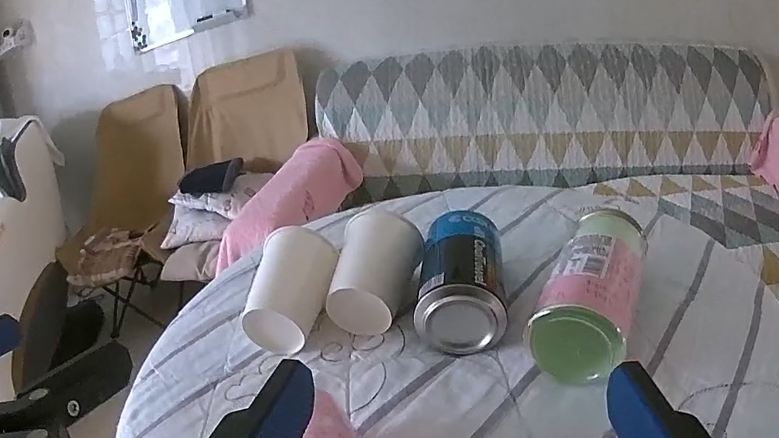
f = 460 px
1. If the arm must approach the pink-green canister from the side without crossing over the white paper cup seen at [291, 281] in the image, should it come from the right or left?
right
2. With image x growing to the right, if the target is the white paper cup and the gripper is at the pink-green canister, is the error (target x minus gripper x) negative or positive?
negative
